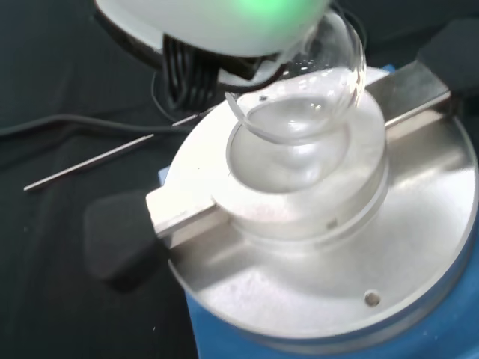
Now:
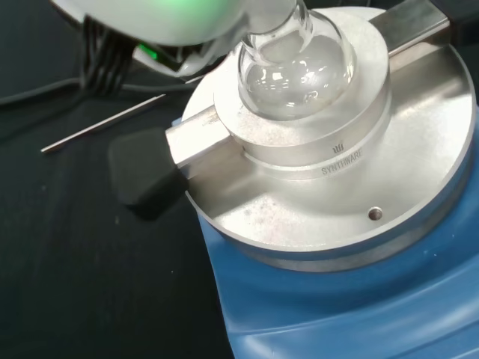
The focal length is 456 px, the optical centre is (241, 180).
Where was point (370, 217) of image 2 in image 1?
[366, 302]
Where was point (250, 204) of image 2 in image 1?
[236, 278]
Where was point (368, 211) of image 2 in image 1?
[364, 295]
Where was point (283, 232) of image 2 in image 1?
[271, 314]
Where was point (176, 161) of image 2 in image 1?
[156, 231]
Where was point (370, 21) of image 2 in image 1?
[366, 88]
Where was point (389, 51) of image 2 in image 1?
[385, 122]
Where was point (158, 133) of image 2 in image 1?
[138, 198]
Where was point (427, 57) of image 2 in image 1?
[427, 126]
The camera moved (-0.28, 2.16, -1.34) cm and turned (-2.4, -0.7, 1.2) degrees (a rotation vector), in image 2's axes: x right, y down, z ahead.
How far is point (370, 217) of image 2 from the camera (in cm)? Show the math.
Match in image 1: (366, 302)
Lens distortion: small
Corrected for the turn = (366, 302) rotated by (2.4, 0.7, -1.2) degrees = (373, 279)
Shift in y = 279 - 217 = 62 px
Pixels from centre = 279 - 180 = 99 px
Depth = (focal length * move down - pixels from centre * move ahead) / shift = (456 * 2.16 - 99 * (-1.34)) / 62 = (984.96 - (-132.66)) / 62 = 1117.62 / 62 = 18.0 cm
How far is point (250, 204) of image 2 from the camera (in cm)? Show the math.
Match in image 1: (236, 278)
Lens distortion: small
Corrected for the turn = (236, 278) rotated by (2.4, 0.7, -1.2) degrees = (243, 258)
Shift in y = 258 - 204 = 54 px
Pixels from centre = 258 - 180 = 78 px
Depth = (focal length * move down - pixels from centre * move ahead) / shift = (456 * 2.16 - 78 * (-1.34)) / 54 = (984.96 - (-104.52)) / 54 = 1089.48 / 54 = 20.2 cm
